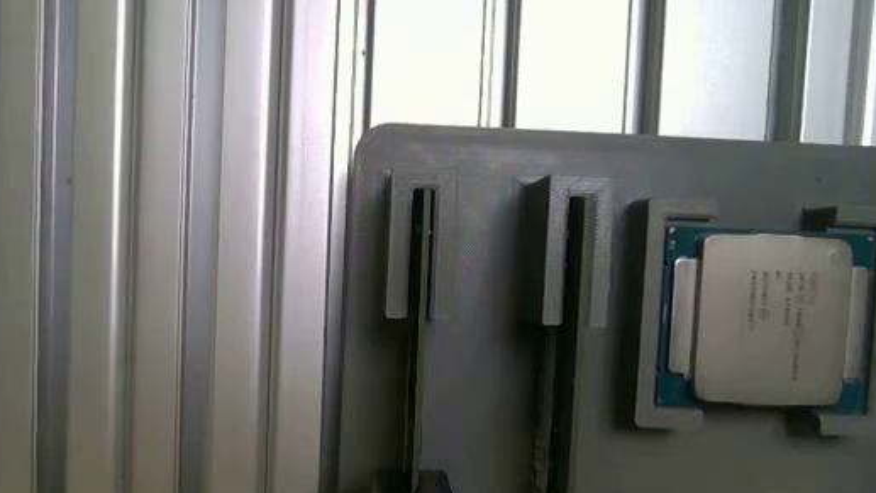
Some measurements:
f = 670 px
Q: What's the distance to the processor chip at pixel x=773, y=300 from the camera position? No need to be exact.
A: 16 cm
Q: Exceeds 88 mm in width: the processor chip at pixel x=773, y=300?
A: no
